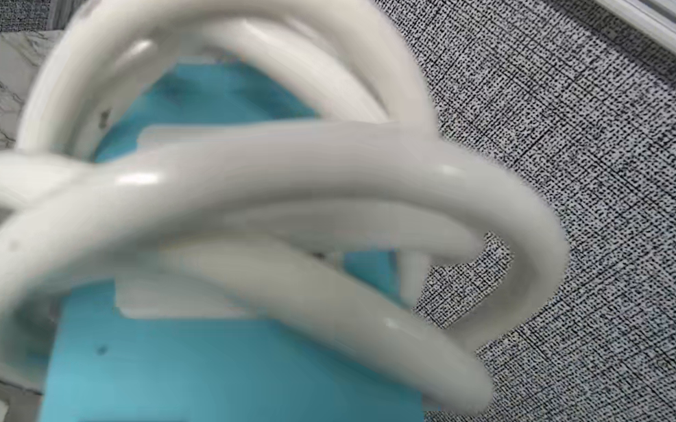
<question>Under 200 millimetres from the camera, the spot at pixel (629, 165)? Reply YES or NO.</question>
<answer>NO</answer>
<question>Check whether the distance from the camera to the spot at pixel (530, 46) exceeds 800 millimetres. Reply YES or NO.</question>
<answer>NO</answer>
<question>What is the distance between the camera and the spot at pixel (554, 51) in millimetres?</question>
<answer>487 millimetres</answer>
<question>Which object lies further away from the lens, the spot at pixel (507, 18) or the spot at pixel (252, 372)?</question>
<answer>The spot at pixel (507, 18)</answer>
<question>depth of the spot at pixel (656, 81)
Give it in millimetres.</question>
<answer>459 millimetres</answer>
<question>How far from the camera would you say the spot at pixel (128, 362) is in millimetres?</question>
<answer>61 millimetres</answer>
